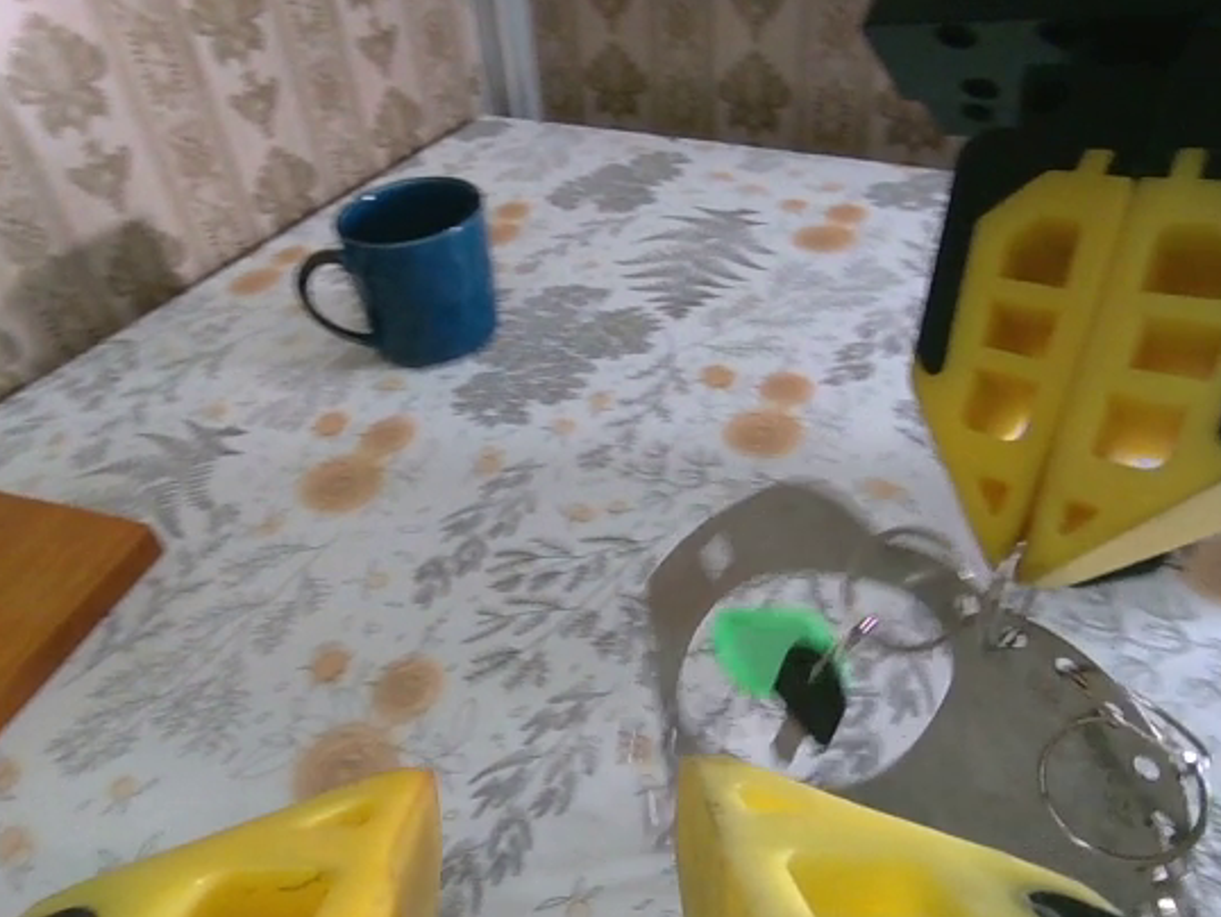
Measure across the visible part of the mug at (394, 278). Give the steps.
Actual size ≈ 11.2 cm
Endpoints: (381, 187), (408, 367)
Size in the image = √((408 - 381)² + (367 - 187)²) = 182 px
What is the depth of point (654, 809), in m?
0.308
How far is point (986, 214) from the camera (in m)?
0.137
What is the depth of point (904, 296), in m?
0.533
